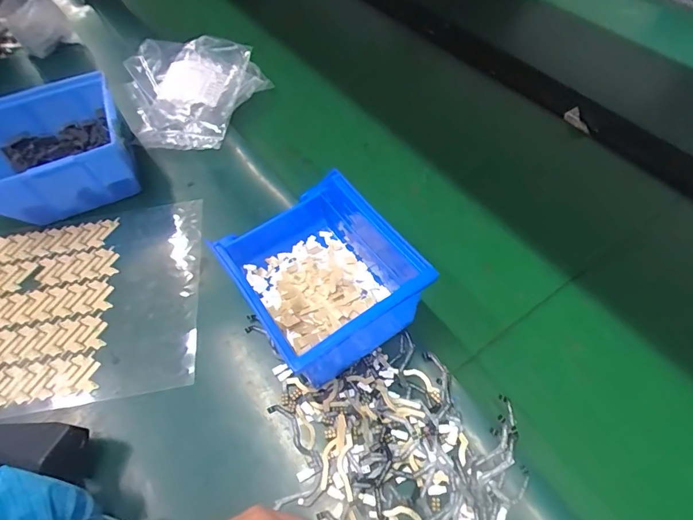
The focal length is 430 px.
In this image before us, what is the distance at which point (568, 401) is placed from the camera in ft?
0.994

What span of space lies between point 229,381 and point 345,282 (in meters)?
0.113

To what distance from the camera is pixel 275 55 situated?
558mm

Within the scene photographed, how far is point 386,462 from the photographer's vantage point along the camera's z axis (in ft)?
0.890

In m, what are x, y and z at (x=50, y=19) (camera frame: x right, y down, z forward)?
(-0.370, -0.300, 0.539)

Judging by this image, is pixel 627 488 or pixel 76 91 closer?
pixel 627 488

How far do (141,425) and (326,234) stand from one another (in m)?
0.199

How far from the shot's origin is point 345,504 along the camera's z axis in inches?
10.31

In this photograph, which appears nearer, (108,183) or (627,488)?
(627,488)

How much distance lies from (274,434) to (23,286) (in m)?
0.261

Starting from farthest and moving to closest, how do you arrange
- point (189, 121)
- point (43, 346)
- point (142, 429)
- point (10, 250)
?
point (189, 121) > point (10, 250) > point (43, 346) > point (142, 429)

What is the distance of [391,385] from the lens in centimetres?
29.9

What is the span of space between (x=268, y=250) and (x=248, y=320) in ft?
0.193

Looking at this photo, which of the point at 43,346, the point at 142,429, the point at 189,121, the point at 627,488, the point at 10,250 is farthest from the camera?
the point at 189,121

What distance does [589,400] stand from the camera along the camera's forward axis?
11.92 inches

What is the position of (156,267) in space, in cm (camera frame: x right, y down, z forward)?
(-16.3, 0.6, 37.1)

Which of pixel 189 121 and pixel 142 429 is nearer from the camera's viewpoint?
pixel 142 429

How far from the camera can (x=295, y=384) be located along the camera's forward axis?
0.305 metres

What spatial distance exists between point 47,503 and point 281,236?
220mm

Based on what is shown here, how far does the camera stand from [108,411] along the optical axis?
308 millimetres

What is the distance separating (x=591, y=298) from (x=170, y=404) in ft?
1.088

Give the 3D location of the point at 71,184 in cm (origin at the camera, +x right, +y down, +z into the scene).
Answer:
(-24.3, -6.7, 38.2)

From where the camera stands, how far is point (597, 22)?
2.206 ft
